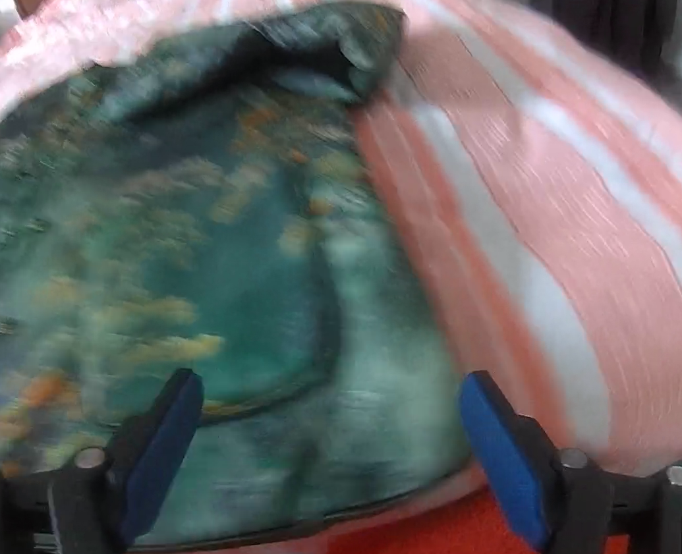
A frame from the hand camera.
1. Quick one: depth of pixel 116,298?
~197 mm
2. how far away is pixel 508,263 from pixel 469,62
~277 mm
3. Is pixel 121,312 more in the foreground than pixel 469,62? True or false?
true
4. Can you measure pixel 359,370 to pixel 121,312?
~127 mm
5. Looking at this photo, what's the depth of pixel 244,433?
~156 mm
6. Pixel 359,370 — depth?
~166 mm
